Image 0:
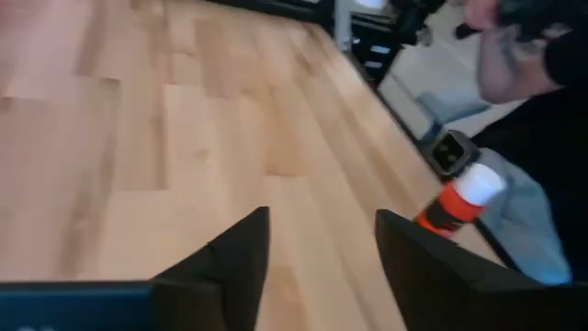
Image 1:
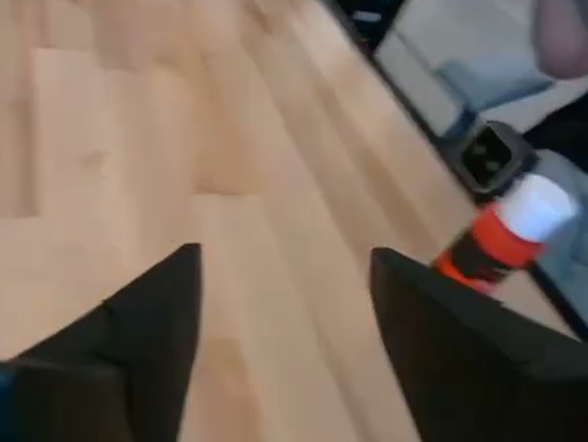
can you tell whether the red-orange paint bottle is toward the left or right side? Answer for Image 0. Right
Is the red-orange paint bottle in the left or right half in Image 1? Right
